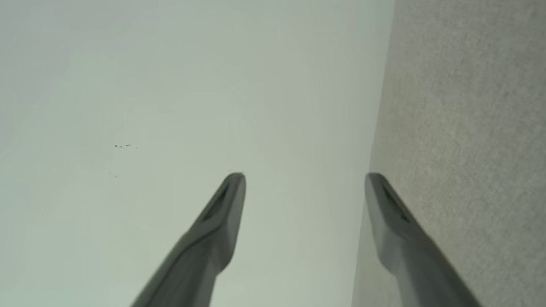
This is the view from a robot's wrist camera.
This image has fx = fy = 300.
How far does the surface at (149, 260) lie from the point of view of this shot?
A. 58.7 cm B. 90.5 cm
B
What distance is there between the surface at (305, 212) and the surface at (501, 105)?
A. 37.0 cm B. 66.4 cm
B
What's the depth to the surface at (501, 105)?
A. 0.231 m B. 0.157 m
B
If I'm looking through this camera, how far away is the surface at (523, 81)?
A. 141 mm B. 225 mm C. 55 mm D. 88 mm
A
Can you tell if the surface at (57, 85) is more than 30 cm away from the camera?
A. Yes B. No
A
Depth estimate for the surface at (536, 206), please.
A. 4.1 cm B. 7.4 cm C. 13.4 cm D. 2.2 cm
C
